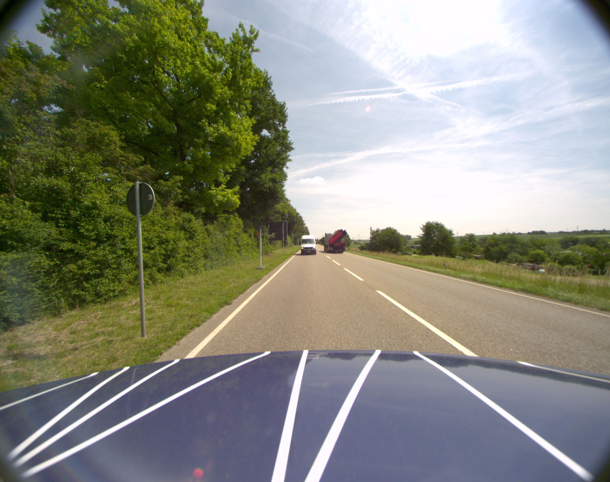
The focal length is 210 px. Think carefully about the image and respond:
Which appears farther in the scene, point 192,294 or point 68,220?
point 192,294

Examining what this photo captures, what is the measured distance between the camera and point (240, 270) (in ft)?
41.2

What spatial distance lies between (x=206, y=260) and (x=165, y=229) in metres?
3.24

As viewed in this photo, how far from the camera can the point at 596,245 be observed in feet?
234

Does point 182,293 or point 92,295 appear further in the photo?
point 182,293

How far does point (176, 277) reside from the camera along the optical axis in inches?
337

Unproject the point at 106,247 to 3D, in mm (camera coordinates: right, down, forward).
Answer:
(-5321, 115, 5717)

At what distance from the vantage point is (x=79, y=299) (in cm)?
484

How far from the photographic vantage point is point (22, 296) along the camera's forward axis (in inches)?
153

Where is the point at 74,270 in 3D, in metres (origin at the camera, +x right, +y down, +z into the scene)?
(-5.08, 0.59, 4.71)

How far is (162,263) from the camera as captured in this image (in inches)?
324

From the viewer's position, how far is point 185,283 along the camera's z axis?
8.12 metres

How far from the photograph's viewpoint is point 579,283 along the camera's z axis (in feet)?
23.5

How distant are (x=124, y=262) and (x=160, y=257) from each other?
1716mm

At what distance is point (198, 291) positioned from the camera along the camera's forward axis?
7.25m

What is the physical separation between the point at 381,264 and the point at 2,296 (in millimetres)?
16550

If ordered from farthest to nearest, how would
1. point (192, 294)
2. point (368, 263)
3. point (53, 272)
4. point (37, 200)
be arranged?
1. point (368, 263)
2. point (192, 294)
3. point (37, 200)
4. point (53, 272)

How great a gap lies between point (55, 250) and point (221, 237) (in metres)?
9.46

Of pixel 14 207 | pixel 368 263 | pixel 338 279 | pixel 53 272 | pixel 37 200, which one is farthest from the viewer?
pixel 368 263

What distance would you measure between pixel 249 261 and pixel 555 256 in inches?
3999

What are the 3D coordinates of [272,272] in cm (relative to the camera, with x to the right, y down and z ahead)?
(-196, 170, 1233)

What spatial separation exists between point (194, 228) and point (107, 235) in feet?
14.4
